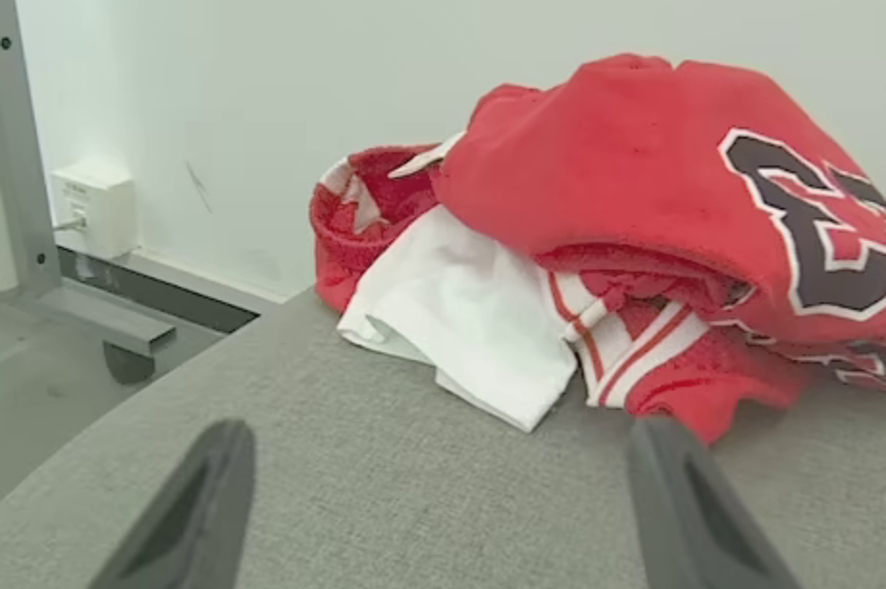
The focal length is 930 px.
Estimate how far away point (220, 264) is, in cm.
106.1
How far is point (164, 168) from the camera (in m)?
1.04
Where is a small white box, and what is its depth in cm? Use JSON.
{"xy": [99, 193], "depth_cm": 105.3}
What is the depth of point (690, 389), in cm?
29.6
